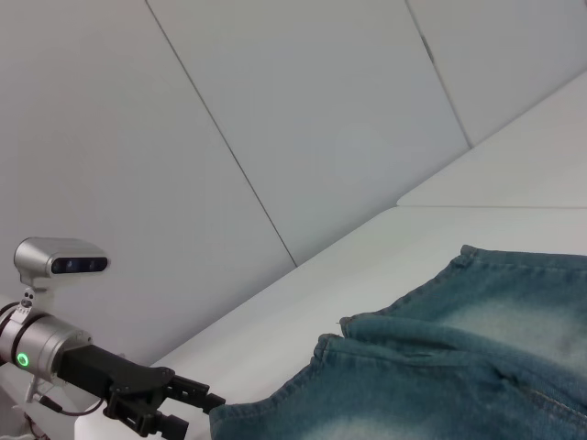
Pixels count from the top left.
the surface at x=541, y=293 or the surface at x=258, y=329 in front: the surface at x=541, y=293
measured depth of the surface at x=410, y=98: 0.971m
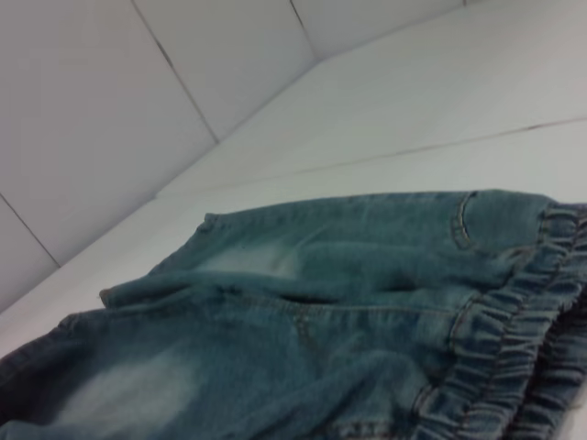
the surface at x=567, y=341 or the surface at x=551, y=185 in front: the surface at x=567, y=341
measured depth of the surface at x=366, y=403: 0.302m
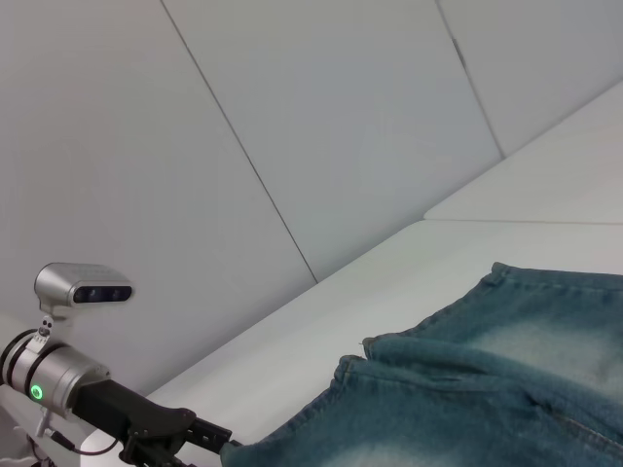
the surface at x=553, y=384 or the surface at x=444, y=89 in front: the surface at x=553, y=384
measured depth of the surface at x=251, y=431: 0.583m
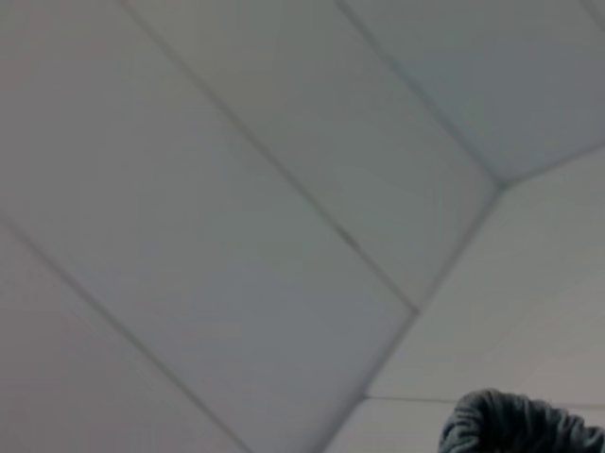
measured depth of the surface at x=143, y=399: 0.867m
